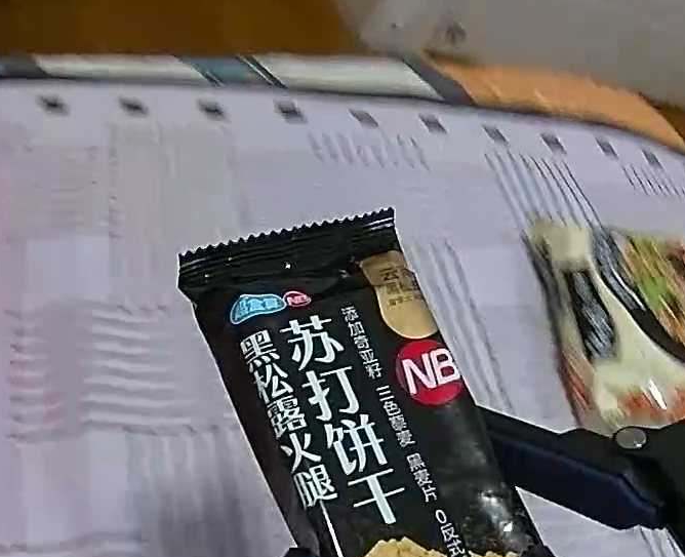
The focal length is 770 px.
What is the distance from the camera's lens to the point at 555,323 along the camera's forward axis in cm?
46.6

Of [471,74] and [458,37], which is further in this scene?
[458,37]

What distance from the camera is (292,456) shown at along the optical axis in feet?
0.484

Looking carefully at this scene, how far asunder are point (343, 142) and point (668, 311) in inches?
9.76

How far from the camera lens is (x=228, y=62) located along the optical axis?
595 millimetres

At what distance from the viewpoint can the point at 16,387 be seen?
13.62 inches

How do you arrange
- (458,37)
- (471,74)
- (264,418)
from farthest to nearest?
(458,37) → (471,74) → (264,418)

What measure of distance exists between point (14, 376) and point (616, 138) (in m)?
0.533

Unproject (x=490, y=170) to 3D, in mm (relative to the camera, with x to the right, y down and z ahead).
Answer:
(109, -82, 564)

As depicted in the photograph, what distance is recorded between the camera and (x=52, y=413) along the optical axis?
0.342m

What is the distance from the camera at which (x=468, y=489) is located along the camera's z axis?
0.146m

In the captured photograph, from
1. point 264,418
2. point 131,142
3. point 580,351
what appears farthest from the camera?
point 131,142

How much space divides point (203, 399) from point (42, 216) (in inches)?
5.90

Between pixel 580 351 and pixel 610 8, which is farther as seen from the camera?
pixel 610 8

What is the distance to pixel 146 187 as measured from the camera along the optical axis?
456 mm

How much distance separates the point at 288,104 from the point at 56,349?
265 mm

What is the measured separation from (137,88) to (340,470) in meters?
0.436

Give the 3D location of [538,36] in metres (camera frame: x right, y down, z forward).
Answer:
(0.412, -0.536, 1.572)

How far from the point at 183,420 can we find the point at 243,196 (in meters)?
0.165

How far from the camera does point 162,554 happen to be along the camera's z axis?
1.024ft

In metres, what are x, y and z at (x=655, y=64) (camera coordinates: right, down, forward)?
(0.742, -0.542, 1.705)

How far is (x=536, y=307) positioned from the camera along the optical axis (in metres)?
0.482

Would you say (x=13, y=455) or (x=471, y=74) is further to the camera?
(x=471, y=74)
